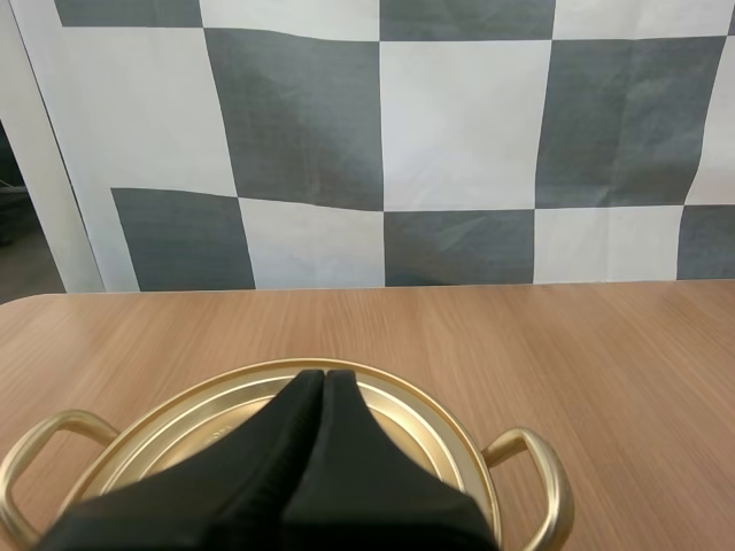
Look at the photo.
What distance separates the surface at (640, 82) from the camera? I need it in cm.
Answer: 41.6 centimeters
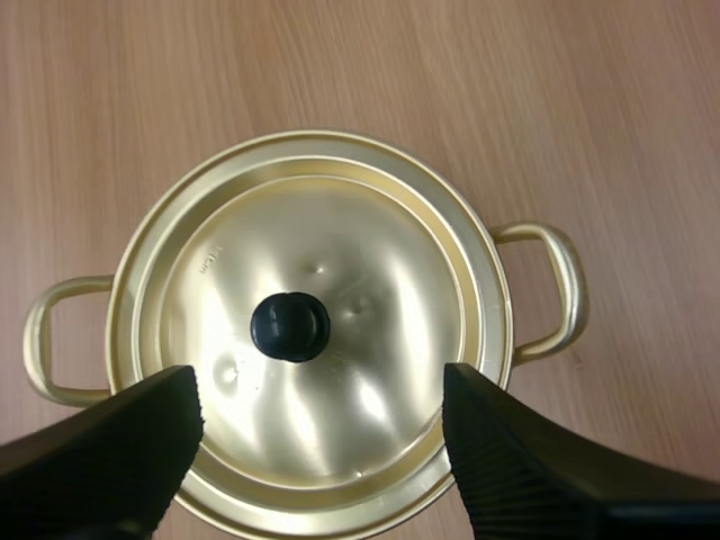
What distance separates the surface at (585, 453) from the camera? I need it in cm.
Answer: 6.8 centimeters
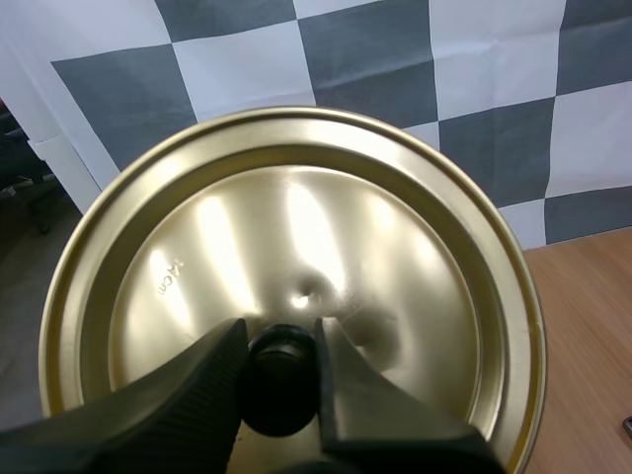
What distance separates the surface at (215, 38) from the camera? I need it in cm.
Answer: 45.7 centimeters
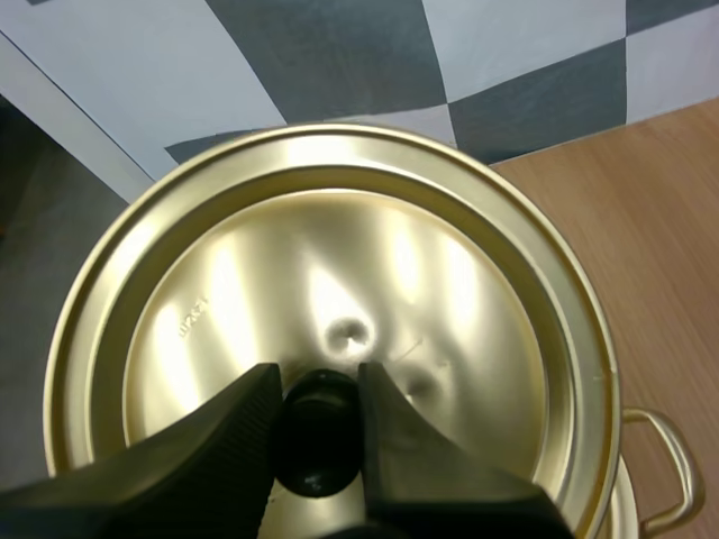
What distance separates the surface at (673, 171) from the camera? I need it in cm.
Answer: 37.2 centimeters
